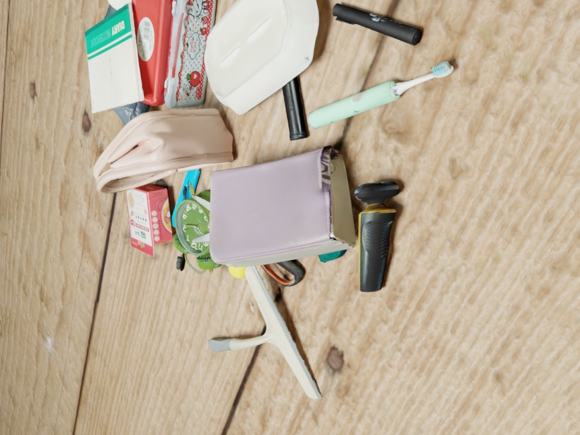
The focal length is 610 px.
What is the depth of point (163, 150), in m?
0.966
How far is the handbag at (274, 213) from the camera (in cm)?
87.8
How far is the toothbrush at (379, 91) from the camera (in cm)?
79.2
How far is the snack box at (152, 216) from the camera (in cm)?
119.3
